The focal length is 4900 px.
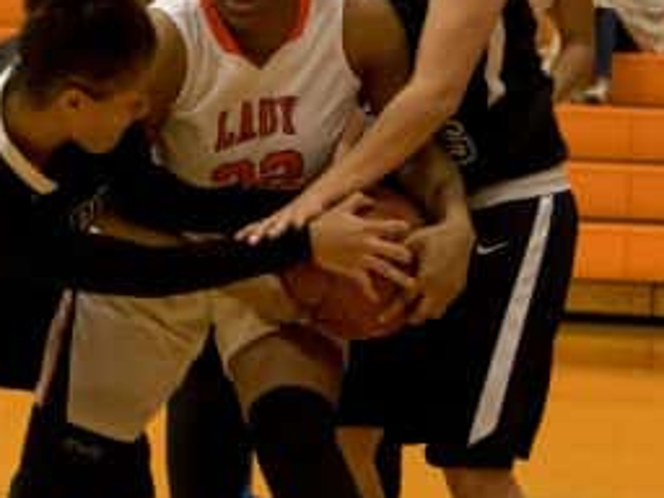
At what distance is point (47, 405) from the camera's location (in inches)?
279

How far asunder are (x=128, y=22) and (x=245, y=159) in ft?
2.19

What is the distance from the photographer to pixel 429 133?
21.2 ft

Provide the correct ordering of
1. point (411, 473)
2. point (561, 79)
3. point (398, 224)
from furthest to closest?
point (411, 473) → point (561, 79) → point (398, 224)

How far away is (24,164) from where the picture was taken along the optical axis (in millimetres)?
6290

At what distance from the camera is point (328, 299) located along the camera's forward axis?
21.2ft

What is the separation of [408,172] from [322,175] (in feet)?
0.41

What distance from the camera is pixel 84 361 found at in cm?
703

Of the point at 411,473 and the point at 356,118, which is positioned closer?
the point at 356,118

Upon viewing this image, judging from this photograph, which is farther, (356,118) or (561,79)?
(561,79)

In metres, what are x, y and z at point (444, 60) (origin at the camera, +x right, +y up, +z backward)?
(0.15, 0.25, -6.50)

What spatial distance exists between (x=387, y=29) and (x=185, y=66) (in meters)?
0.33

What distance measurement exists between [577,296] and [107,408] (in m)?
11.3

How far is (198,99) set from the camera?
657 cm

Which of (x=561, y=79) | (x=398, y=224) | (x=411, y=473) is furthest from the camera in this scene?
(x=411, y=473)

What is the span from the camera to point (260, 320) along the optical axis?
6.77m

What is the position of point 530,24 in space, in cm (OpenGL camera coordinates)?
(28, 32, -700)

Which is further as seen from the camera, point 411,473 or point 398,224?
point 411,473

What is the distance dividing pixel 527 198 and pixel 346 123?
34 cm

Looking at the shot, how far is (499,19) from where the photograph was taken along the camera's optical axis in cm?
677

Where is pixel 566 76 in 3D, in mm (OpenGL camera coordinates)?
(428, 315, -8955)

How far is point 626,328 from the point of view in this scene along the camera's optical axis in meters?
18.1

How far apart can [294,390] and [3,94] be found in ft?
2.07
